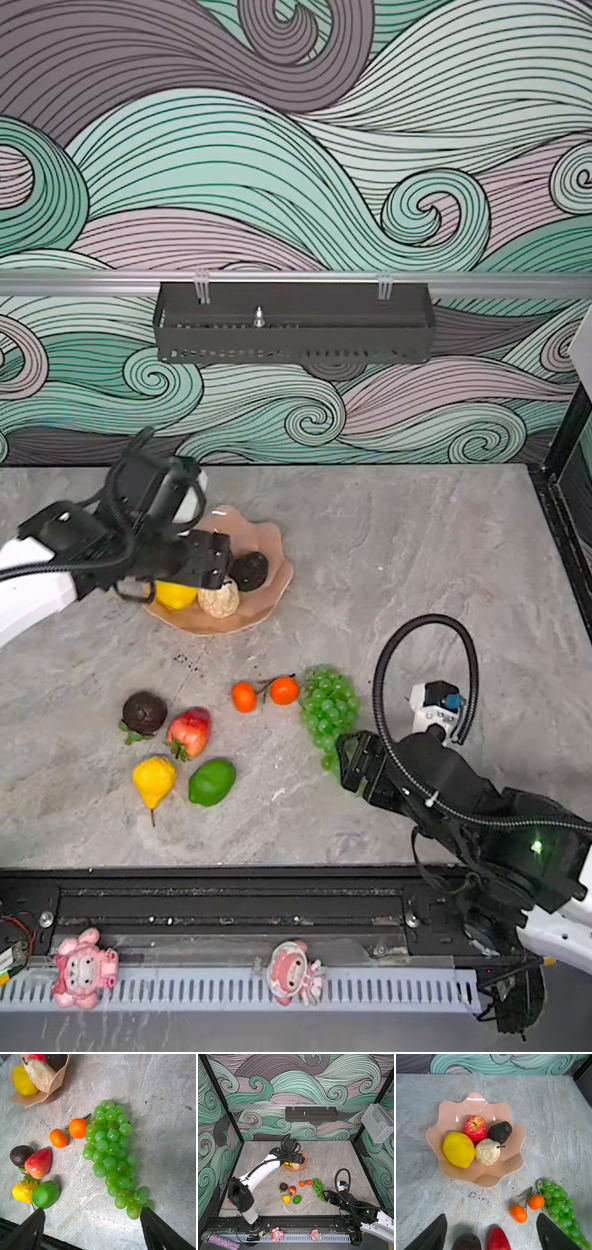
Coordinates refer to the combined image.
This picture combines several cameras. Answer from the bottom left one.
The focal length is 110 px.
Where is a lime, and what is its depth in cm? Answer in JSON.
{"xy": [45, 1194], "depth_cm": 22.9}
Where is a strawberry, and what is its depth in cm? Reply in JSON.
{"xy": [39, 1163], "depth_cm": 25.8}
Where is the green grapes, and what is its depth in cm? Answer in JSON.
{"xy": [111, 1149], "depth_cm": 16.0}
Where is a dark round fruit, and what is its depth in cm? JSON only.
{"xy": [20, 1154], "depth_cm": 28.6}
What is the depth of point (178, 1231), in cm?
14.5
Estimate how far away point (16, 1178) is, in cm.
37.2
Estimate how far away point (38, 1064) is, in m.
0.250
